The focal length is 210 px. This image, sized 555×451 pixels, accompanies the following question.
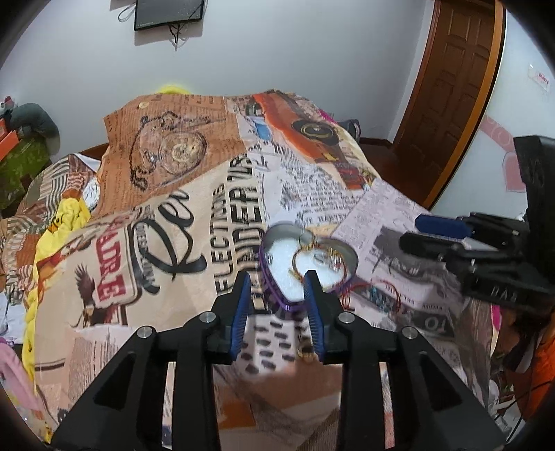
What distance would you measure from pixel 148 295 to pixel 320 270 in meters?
0.188

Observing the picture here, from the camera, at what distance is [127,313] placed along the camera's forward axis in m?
0.162

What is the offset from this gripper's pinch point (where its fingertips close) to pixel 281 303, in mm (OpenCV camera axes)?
(3, 29, 33)

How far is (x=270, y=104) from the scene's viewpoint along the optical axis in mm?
686

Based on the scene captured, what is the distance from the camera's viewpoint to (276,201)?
30.7 cm

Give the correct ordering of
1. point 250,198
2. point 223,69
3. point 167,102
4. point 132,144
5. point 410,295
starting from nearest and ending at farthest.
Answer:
point 410,295
point 250,198
point 132,144
point 167,102
point 223,69

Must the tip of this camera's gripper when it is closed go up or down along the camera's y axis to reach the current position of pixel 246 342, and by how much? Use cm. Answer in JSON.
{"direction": "down", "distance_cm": 6.4}

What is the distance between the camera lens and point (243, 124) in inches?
20.84

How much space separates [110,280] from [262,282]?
18.2 cm

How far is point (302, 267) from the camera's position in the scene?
0.204m

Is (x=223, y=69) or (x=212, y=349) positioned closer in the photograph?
(x=212, y=349)

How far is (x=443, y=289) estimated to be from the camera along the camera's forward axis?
19.0 centimetres

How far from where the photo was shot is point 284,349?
15.5 centimetres

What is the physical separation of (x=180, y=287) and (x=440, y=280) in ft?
1.002

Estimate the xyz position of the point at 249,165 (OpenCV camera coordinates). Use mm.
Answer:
(-49, -100, 359)

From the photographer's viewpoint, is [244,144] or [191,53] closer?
[244,144]

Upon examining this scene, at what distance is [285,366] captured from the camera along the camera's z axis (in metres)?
0.142

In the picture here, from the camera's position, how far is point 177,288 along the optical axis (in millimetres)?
204

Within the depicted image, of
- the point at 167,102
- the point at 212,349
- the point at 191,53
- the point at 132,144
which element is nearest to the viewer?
the point at 212,349

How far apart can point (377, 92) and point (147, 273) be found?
2079mm

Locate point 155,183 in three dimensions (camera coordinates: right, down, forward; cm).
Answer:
(-28.5, -9.3, 43.0)

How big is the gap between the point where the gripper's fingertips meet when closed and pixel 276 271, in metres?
0.065

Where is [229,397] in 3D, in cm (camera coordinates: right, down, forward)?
(-3.8, 13.5, 12.1)

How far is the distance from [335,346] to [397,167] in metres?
2.085

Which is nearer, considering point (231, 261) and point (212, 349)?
point (212, 349)

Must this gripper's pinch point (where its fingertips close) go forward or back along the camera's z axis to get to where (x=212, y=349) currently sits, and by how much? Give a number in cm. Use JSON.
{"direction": "back", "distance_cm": 6.5}

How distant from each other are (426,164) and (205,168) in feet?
6.411
